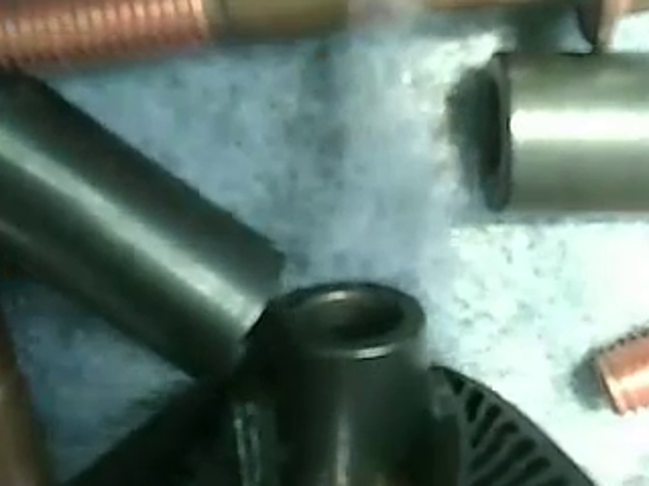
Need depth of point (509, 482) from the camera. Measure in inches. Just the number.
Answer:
3.9
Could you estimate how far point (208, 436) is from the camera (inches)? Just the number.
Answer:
4.3
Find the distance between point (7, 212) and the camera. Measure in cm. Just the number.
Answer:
9.4
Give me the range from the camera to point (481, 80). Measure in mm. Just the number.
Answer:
103
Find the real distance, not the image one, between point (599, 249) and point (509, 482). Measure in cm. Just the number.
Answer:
3.2
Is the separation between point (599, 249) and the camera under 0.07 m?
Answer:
No.
